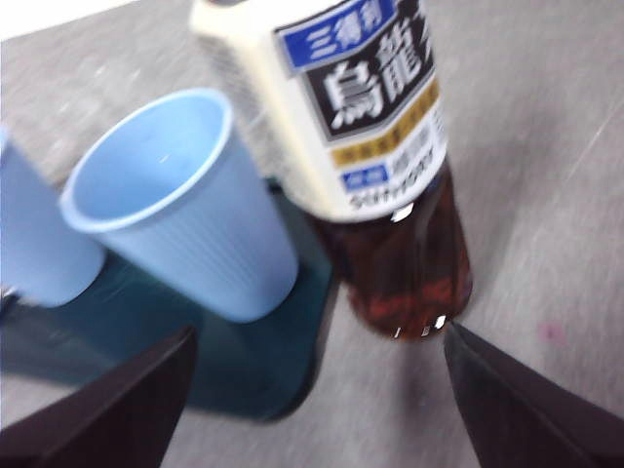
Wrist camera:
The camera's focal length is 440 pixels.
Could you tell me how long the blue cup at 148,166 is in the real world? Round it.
11 centimeters
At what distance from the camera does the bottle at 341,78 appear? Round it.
10 centimeters
